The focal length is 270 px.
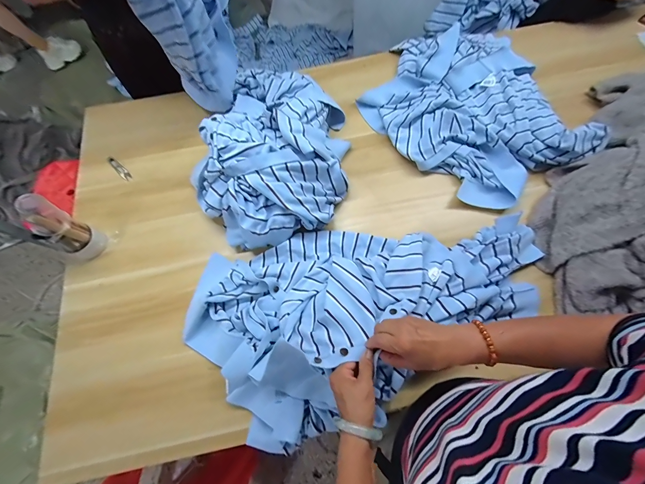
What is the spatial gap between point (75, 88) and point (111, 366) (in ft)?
7.661

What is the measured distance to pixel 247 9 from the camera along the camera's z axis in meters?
1.854

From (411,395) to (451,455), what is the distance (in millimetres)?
303

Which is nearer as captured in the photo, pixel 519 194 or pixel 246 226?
pixel 246 226

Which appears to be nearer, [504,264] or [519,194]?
[504,264]

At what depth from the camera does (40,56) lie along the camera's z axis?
1.804 m

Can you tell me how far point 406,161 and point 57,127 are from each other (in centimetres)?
227.1

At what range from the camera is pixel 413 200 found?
2.403 feet

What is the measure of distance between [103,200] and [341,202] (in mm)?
646

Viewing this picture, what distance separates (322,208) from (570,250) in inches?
22.05

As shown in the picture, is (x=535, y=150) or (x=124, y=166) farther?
(x=124, y=166)

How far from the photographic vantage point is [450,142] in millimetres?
704

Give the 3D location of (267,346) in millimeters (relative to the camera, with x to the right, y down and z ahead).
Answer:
(-111, 210, 551)

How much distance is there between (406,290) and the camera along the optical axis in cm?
53.5

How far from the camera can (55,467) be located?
53.5 cm

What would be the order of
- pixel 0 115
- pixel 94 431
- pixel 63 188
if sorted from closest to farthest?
pixel 94 431 < pixel 63 188 < pixel 0 115

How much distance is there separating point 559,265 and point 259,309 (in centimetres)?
67.3

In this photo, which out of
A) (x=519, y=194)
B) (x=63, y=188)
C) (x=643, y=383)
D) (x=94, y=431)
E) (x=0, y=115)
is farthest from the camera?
(x=0, y=115)

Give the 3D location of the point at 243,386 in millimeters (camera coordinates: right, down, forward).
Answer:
(-159, 291, 548)

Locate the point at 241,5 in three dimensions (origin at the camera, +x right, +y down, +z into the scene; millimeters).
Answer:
(-548, -1598, 1843)

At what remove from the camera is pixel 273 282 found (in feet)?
2.066

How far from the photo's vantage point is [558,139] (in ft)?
2.204

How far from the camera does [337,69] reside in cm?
90.7
